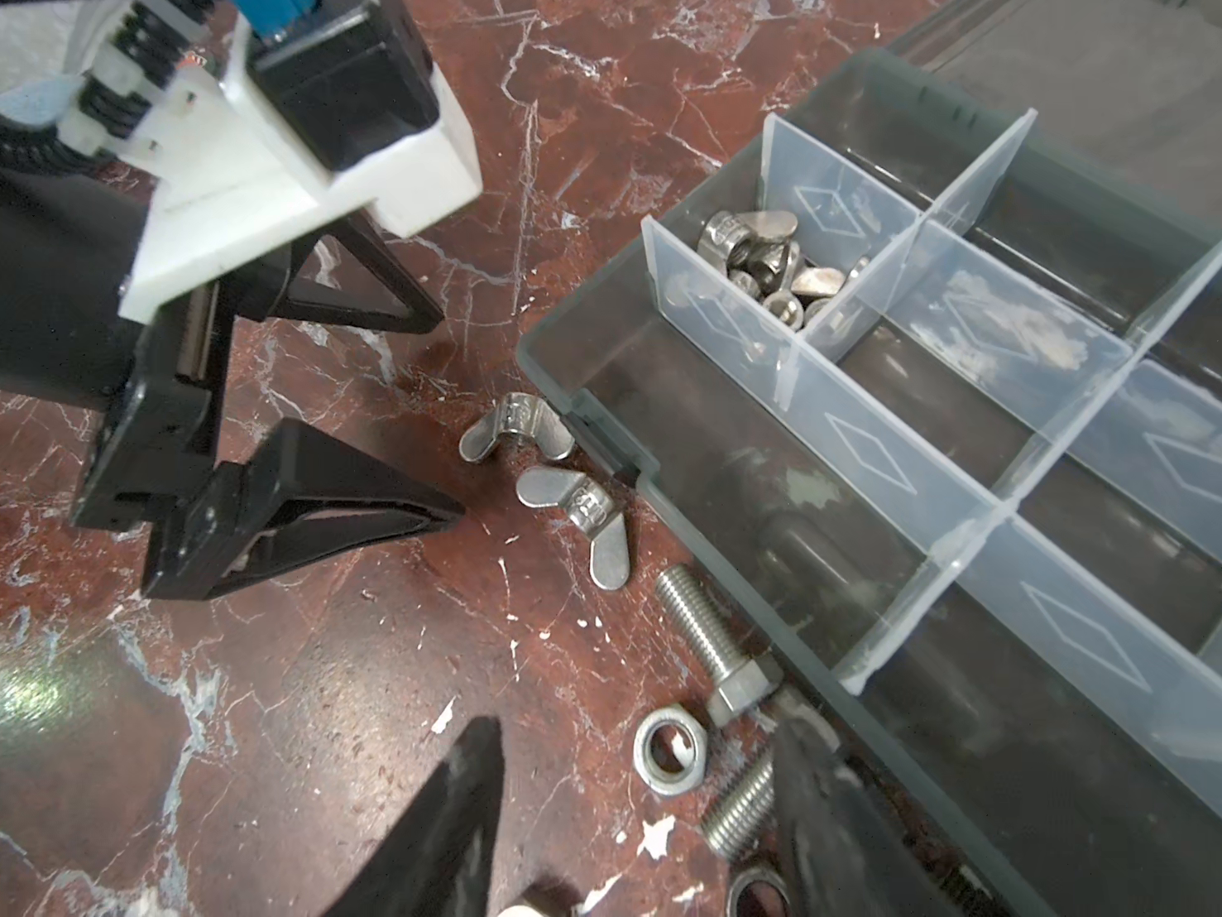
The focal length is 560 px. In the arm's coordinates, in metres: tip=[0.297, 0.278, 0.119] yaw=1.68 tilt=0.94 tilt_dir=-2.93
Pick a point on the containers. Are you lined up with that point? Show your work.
Containers: at (967, 405)
Going straight down, the gripper lands at: (669, 734)
Error right in the image ≈ 0.122 m
Error up in the image ≈ 0.106 m
Image right, in the arm's axes = (cos(yaw), sin(yaw)) = (cos(1.68), sin(1.68)) = (-0.109, 0.994)
Image up, in the arm's axes = (-sin(yaw), cos(yaw)) = (-0.994, -0.109)
Move = error right * image right + error up * image up = 0.122 * (-0.109, 0.994) + 0.106 * (-0.994, -0.109) = (-0.119, 0.110) m
Target = tip + move = (0.297, 0.278) + (-0.119, 0.110) = (0.178, 0.388) m
Distance to move = sqrt((-0.119)^2 + 0.110^2) = 0.162 m
Lined up (within 0.02 m)? 0.162 >= 0.02, so no
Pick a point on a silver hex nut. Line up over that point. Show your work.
Silver hex nut: at (669, 749)
Going straight down, the gripper lands at: (669, 734)
Error right in the image ≈ -0.001 m
Error up in the image ≈ -0.005 m
Image right, in the arm's axes = (cos(yaw), sin(yaw)) = (cos(1.68), sin(1.68)) = (-0.109, 0.994)
Image up, in the arm's axes = (-sin(yaw), cos(yaw)) = (-0.994, -0.109)
Move = error right * image right + error up * image up = -0.001 * (-0.109, 0.994) + (-0.005) * (-0.994, -0.109) = (0.005, 0.000) m
Target = tip + move = (0.297, 0.278) + (0.005, 0.000) = (0.302, 0.278) m
Distance to move = sqrt(0.005^2 + 0.000^2) = 0.005 m
Lined up before moving (within 0.02 m)? 0.005 < 0.02, so yes
